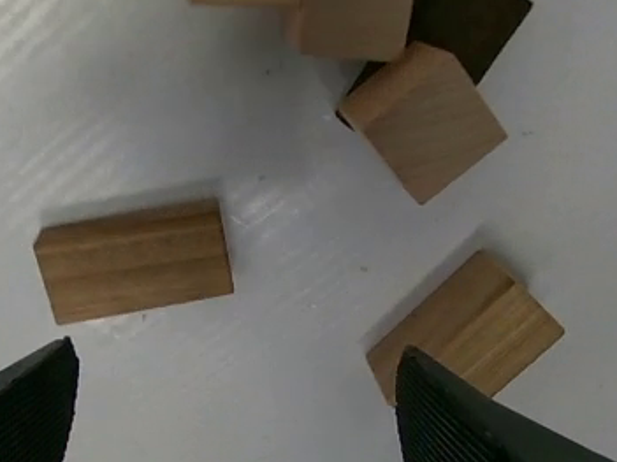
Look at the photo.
Turned upside down, would this picture show the dark brick at (464,11) on the gripper's right?
no
Suppose the camera faces due south. Is the tan block at (132,260) on the east or west side of the dark brick at (464,11)?
east
